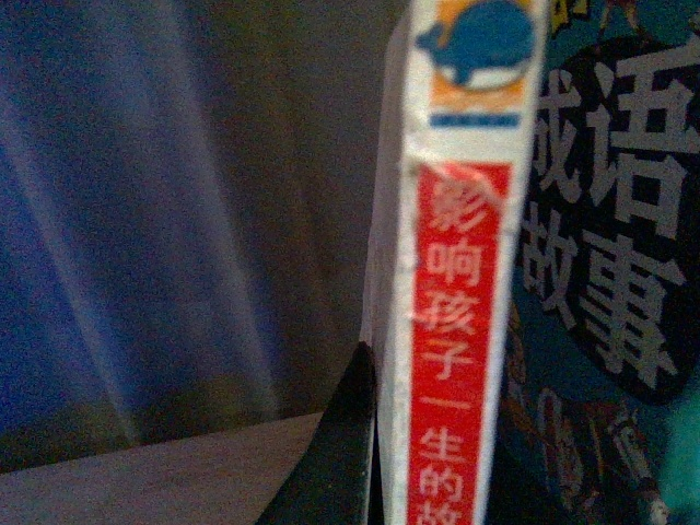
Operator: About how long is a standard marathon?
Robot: About 42 kilometres
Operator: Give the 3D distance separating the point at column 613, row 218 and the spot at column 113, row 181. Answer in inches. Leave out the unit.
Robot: 14.1
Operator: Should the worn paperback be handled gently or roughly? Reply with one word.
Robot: Gently
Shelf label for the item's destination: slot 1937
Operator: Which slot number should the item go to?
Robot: It should go to slot 1937.
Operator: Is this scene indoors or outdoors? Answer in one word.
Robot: Indoors
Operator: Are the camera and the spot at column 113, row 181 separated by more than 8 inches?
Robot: yes
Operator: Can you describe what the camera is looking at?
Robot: A worn book stands upright close to the camera, with its spine and part of its illustrated front cover showing Chinese writing. Behind it, a pale surface runs back to what looks like a bluish curtain in dim light.
